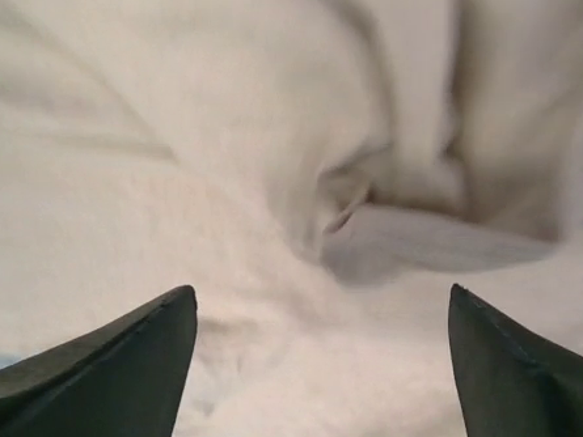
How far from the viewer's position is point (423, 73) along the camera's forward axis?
17.6 centimetres

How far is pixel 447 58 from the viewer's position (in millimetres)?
174

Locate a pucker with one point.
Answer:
(393, 206)

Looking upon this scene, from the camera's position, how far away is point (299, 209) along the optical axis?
0.216m

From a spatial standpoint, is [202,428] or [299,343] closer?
[299,343]

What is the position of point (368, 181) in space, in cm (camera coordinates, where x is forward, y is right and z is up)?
(19.8, 3.0, 1.4)

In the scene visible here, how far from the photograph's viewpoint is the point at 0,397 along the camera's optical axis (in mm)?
76

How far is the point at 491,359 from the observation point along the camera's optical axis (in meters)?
0.103

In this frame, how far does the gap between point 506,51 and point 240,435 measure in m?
0.230

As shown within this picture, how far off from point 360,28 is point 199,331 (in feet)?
0.524

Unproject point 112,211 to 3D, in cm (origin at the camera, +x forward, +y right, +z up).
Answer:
(24.1, -8.1, 0.3)

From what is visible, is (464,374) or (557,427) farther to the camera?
(464,374)

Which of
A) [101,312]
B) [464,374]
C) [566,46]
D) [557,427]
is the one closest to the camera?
[557,427]

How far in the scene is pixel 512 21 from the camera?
17.4 centimetres

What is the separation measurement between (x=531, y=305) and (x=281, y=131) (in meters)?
0.132

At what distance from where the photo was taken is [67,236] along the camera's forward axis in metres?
0.251

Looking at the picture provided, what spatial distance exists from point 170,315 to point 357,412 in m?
0.162

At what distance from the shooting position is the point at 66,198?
0.243 m
